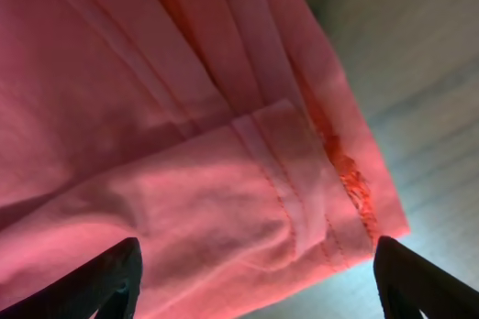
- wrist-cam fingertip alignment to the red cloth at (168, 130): left: 30 millimeters; up: 35 millimeters
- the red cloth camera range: 103 millimeters
